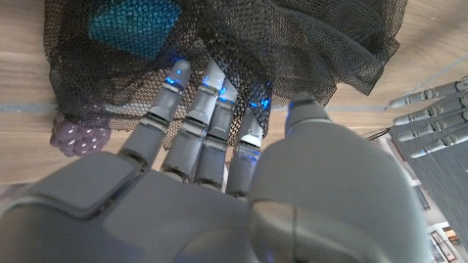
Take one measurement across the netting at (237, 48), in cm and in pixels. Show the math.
Actual size ~ 45.0 cm
Edges: (45, 48), (397, 48)
Size in pixels = 397 - 45 = 352 px
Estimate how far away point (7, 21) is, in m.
0.196
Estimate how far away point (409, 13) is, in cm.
32.0
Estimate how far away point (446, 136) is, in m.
0.374
